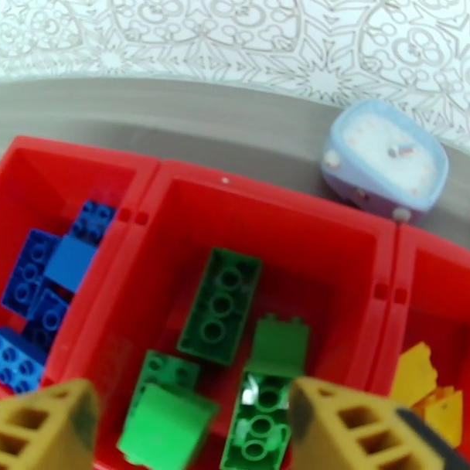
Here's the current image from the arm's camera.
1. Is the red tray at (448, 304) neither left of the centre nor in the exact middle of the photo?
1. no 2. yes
2
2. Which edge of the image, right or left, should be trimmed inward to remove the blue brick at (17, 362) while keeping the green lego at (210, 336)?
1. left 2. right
1
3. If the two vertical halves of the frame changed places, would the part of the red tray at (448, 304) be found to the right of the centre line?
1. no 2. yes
1
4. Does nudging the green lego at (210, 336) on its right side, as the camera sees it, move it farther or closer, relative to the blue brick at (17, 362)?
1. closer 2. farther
1
